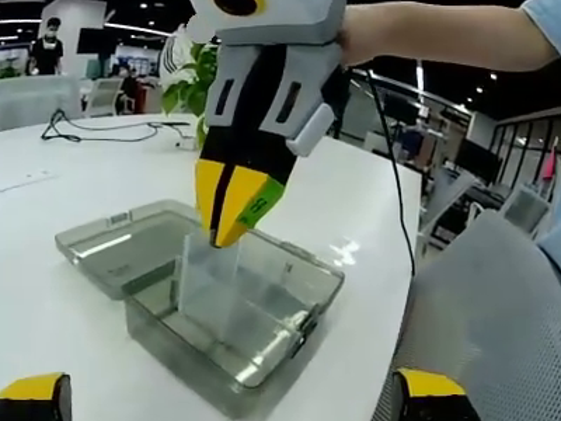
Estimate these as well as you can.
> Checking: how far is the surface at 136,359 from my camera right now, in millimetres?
171
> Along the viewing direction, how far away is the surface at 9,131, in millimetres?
649
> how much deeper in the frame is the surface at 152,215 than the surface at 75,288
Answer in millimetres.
108
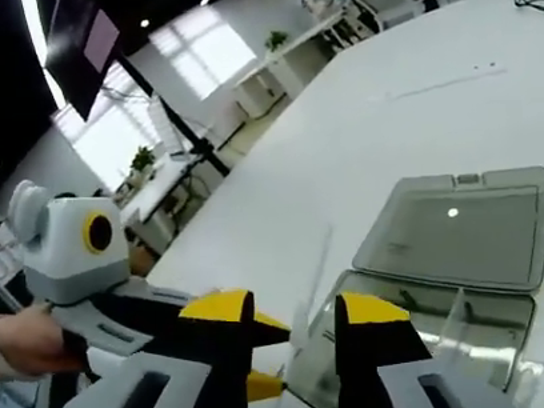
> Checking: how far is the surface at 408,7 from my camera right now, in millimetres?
1448
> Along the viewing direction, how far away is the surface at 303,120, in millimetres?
741
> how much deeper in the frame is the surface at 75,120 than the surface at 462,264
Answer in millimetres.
3629
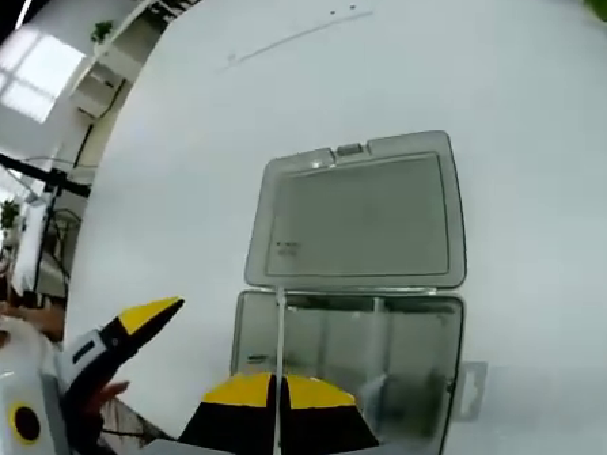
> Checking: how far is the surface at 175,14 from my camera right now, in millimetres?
2678
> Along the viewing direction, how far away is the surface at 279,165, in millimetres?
254
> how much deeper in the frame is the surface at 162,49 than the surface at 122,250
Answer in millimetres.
295
